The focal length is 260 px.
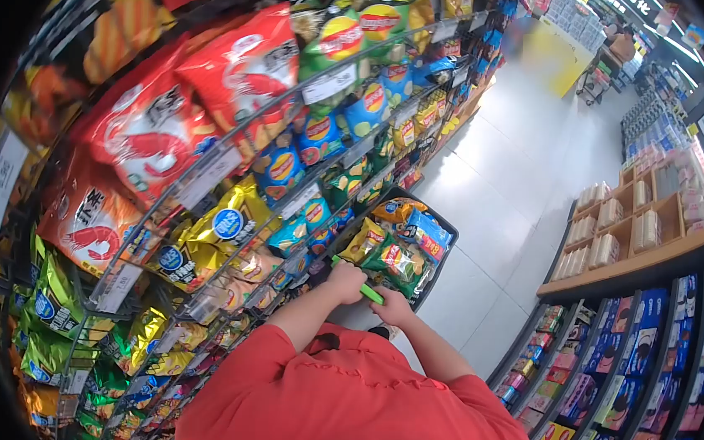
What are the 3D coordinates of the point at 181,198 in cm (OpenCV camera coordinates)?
(-21.3, -3.0, 26.7)

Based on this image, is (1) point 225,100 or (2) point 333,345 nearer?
(1) point 225,100

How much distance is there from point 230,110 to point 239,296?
1.784 feet

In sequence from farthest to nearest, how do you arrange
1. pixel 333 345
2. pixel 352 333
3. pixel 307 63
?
pixel 352 333
pixel 333 345
pixel 307 63

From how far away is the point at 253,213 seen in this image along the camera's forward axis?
453mm

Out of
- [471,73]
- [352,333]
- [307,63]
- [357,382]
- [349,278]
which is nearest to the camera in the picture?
[357,382]

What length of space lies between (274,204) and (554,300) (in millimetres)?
1706

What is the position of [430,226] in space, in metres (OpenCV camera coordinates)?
(0.299, 0.023, 0.949)

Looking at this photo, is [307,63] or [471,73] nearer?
[307,63]

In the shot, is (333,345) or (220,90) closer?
(220,90)

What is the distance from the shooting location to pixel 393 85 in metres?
0.652

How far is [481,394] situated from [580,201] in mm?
2140

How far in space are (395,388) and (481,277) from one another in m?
1.420

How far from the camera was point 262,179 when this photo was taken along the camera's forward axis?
53.3 cm

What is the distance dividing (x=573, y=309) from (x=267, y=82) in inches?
67.70

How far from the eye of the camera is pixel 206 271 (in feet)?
1.583

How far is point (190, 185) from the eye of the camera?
0.267 meters

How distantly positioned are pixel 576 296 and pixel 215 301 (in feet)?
5.827

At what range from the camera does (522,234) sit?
1.595 meters

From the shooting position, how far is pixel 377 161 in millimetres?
879

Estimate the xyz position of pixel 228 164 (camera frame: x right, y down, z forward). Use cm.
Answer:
(-16.1, -7.3, 30.2)

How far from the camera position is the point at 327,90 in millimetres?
339

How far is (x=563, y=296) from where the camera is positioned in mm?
1157
